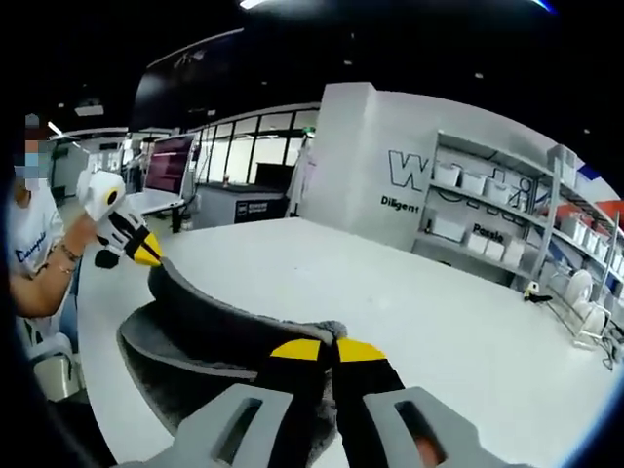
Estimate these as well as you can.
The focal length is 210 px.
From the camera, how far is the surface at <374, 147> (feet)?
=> About 8.2 ft from the camera.
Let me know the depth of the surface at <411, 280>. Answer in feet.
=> 2.2 ft.
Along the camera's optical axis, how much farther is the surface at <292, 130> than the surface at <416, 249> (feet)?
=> 3.9 ft more distance.
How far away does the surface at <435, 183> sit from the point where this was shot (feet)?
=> Roughly 5.9 ft from the viewpoint.
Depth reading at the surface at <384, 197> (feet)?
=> 8.5 ft.
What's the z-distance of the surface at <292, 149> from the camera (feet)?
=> 11.8 ft from the camera.
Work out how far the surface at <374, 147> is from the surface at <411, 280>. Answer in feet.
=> Estimated: 7.7 ft.
